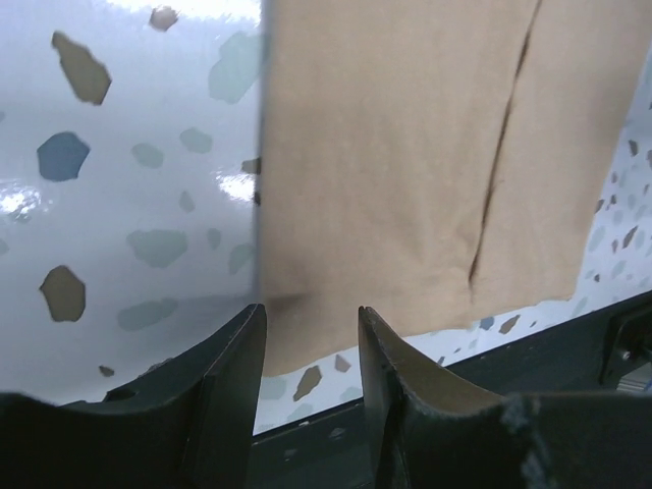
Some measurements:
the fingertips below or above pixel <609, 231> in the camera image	below
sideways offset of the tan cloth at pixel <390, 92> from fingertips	right by 3 cm
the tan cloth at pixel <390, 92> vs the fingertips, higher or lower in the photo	higher
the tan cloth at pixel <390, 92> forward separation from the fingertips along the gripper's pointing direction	8 cm
